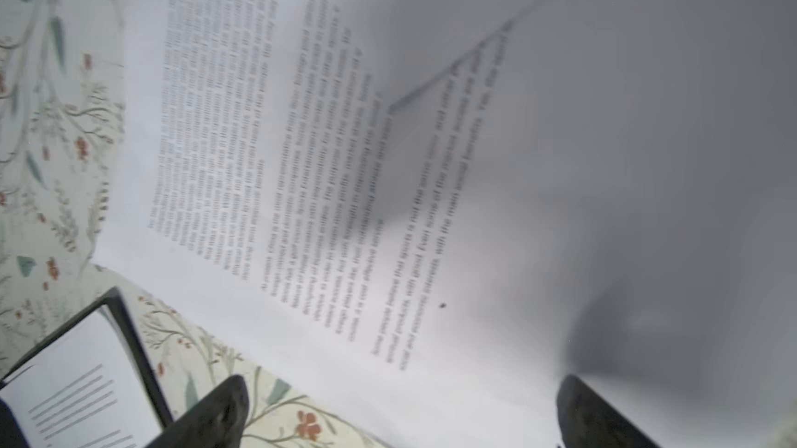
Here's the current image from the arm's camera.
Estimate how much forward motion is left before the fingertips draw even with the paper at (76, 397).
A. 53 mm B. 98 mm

B.

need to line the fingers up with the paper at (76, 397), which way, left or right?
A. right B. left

B.

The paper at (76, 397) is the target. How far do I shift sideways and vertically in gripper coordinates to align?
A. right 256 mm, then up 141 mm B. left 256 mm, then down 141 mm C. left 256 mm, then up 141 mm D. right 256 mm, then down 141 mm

B.

